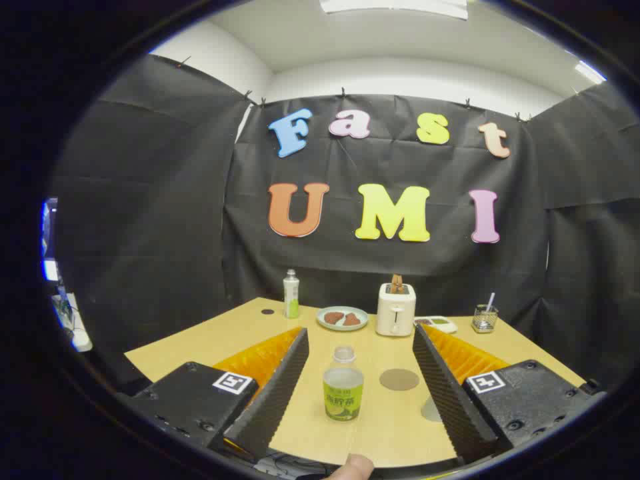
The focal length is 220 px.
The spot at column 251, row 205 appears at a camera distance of 42.9 inches.
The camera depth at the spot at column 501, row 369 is 2.0 inches.
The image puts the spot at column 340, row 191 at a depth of 39.8 inches.
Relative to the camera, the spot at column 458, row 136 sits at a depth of 33.7 inches.
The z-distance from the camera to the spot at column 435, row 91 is 34.7 inches.
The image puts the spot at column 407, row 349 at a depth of 20.6 inches.
